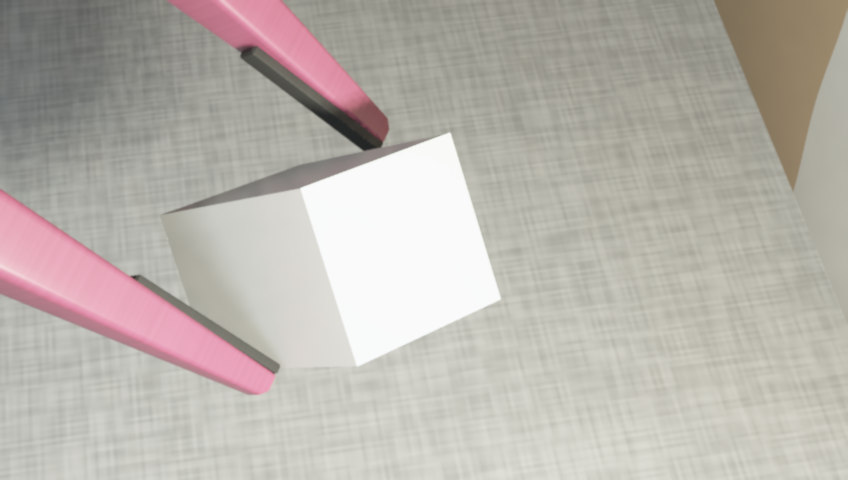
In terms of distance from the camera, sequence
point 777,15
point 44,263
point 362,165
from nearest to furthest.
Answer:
1. point 44,263
2. point 362,165
3. point 777,15

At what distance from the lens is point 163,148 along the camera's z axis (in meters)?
0.66

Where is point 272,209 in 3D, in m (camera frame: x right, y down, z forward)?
(-0.030, -0.006, 0.317)

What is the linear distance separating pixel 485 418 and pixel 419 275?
0.27m

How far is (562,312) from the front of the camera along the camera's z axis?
2.001 feet

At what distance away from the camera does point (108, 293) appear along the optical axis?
304mm

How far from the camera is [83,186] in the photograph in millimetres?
646

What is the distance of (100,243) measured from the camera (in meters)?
0.63

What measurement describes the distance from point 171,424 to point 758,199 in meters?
0.25

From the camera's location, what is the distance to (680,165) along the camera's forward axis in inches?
25.86

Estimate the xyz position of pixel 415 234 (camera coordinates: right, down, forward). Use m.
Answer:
(-0.002, -0.001, 0.323)

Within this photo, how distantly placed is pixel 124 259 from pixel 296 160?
8.3cm

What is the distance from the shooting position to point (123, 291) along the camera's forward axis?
1.006 feet

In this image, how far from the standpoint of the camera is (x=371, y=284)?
12.41 inches

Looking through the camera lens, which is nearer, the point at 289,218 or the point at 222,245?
the point at 289,218

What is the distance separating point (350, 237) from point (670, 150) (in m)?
0.37

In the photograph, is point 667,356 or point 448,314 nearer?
point 448,314
